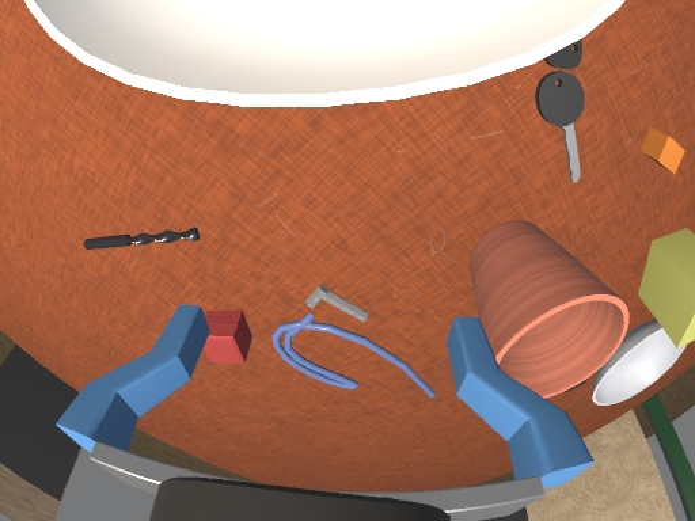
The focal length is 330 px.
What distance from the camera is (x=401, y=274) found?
191 mm

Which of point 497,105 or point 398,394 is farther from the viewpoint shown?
point 398,394

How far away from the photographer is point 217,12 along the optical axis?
8.9 centimetres

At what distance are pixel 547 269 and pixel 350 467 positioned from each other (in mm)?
373

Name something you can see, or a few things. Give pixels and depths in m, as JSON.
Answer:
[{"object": "cup", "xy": [535, 291], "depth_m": 0.116}, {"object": "hex key", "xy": [335, 301], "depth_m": 0.196}, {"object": "block", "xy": [227, 337], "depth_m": 0.190}]

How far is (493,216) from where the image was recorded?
167 millimetres

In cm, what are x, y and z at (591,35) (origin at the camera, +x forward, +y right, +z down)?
(10.6, 11.8, -10.9)

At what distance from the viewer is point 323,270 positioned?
190 mm

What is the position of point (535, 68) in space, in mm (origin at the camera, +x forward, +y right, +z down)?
(121, 87, -89)

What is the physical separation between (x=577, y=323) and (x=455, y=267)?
78 millimetres

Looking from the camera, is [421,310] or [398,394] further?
[398,394]

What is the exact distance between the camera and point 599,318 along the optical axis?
13.0 centimetres

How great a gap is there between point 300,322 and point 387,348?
0.213ft

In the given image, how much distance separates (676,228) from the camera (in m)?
0.16

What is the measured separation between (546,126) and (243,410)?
0.33 metres

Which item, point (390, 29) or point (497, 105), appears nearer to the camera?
point (390, 29)

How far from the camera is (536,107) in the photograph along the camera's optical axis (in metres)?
0.13

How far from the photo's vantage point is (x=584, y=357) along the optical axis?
13.6 cm
